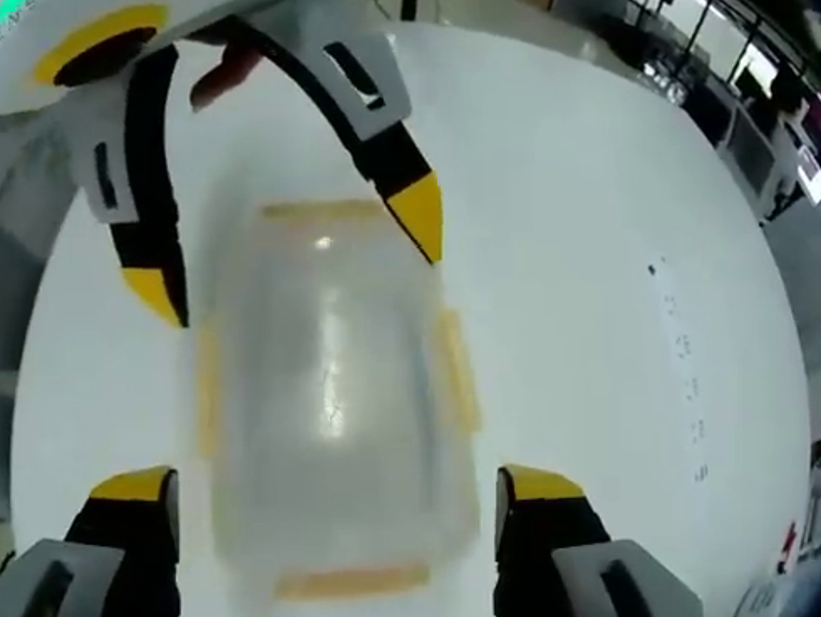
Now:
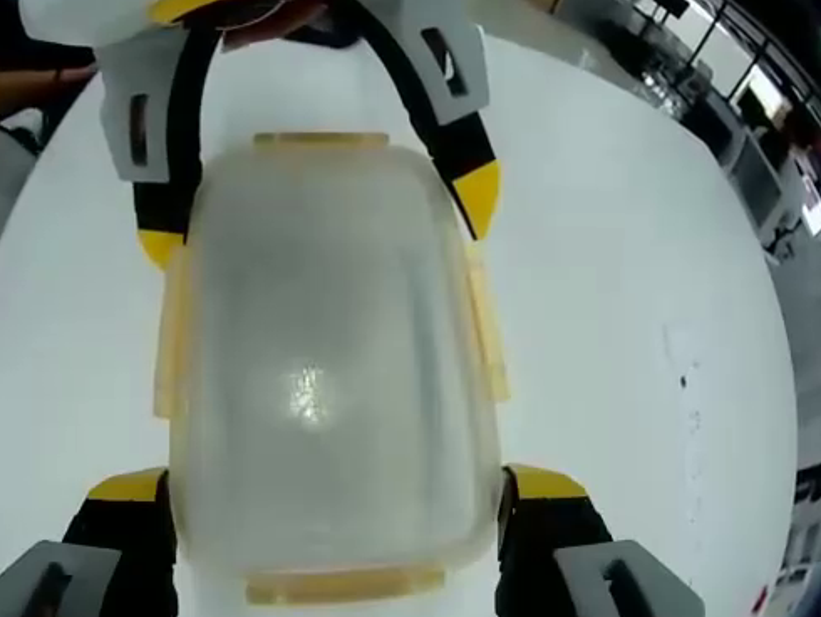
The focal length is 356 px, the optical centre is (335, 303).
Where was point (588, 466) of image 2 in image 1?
[567, 314]
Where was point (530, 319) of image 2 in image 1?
[500, 207]
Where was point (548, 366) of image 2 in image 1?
[518, 237]
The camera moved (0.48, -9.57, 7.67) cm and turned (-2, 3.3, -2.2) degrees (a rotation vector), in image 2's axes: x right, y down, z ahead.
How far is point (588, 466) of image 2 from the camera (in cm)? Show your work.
Match in image 1: (567, 314)
Lens distortion: too large to triangulate
Depth ≈ 16.3 cm
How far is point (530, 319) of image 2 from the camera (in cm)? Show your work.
Match in image 1: (500, 207)
Lens distortion: too large to triangulate
Depth ≈ 20.0 cm
